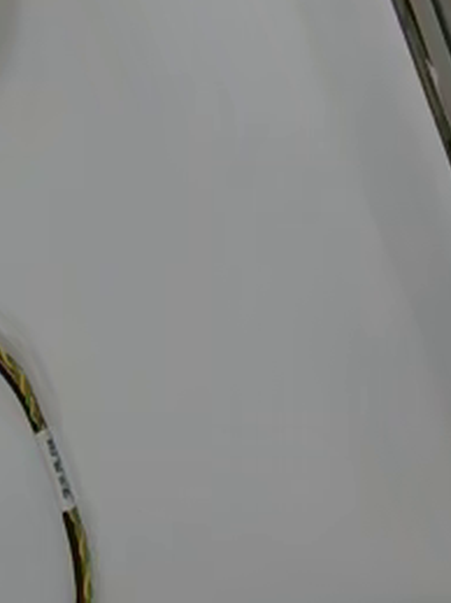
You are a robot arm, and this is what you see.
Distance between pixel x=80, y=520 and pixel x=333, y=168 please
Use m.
0.120 m
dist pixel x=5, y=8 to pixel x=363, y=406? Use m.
0.145 m
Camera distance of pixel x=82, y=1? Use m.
0.259 m
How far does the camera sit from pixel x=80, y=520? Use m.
0.260 m
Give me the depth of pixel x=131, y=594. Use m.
0.257 m
